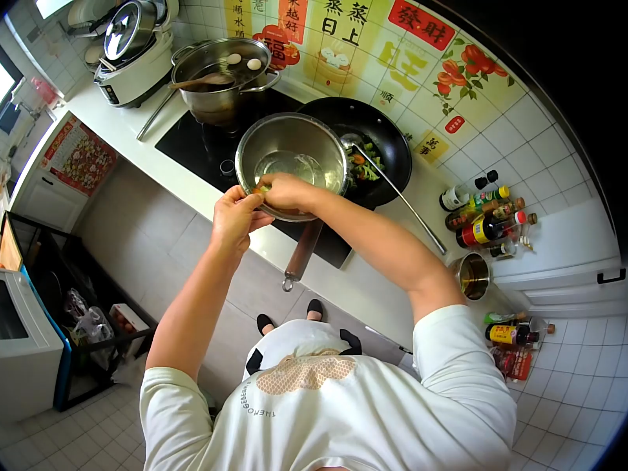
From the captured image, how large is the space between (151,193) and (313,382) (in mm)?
1413

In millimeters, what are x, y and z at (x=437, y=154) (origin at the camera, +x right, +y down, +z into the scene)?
(391, -256, 659)

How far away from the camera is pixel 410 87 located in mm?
515

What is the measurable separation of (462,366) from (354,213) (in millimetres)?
234

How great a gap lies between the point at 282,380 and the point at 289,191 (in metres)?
0.269

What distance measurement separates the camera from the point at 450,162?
886mm

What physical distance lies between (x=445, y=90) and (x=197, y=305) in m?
0.689

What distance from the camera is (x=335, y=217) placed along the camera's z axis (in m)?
0.339

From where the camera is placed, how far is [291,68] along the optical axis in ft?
2.180

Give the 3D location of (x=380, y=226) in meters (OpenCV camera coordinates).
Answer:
(0.087, -0.013, 0.311)

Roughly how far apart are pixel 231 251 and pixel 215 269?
1.37 inches

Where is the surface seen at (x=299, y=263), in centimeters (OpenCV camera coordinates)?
(-2.5, 4.9, 42.6)

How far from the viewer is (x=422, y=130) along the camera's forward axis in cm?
62.3

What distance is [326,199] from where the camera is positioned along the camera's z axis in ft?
1.111

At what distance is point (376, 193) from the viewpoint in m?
0.623

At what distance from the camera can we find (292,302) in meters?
1.280

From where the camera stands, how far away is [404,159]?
591 mm
